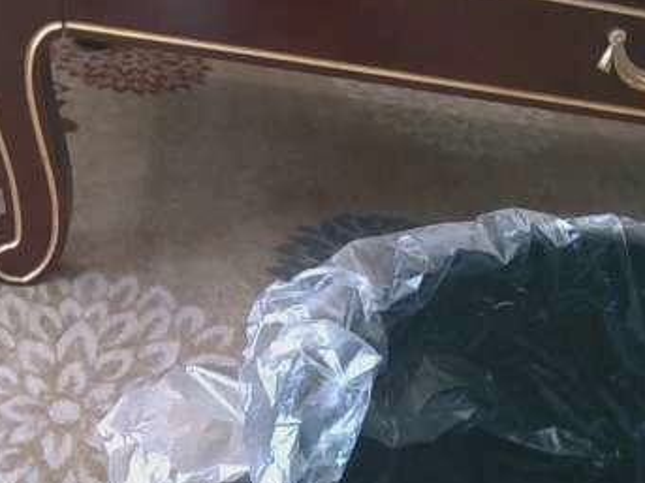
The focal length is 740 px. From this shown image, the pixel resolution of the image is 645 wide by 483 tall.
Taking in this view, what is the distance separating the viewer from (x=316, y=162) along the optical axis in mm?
1231

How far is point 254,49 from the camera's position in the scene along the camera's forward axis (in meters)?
0.708

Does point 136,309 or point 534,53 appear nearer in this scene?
point 534,53

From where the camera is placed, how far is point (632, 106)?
31.32 inches

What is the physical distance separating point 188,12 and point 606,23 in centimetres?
38.3

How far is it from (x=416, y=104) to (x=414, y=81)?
0.768 m

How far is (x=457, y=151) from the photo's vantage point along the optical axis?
1.386 meters

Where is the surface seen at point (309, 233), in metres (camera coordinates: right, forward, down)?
(-0.020, 1.059, -0.009)

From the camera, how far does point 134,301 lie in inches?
33.78

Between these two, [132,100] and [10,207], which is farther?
[132,100]

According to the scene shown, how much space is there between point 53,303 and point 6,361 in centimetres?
10.5

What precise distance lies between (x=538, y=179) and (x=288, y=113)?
1.482ft

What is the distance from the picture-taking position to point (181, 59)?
1.427 m

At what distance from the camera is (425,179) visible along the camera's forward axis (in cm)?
127.3

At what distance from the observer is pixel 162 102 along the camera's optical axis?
1.279m

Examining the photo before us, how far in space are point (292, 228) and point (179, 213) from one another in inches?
6.31

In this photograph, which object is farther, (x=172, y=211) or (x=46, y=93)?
(x=172, y=211)

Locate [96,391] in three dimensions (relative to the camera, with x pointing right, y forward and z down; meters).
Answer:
(-0.232, 0.735, 0.155)

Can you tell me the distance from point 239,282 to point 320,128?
1.571ft

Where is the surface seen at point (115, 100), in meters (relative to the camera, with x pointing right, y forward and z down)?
(-0.348, 1.247, -0.236)

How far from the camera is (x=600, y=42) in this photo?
752 millimetres

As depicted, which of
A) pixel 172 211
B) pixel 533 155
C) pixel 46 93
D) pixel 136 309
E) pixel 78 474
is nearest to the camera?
pixel 78 474

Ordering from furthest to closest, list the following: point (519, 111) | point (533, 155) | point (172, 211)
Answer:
point (519, 111) → point (533, 155) → point (172, 211)
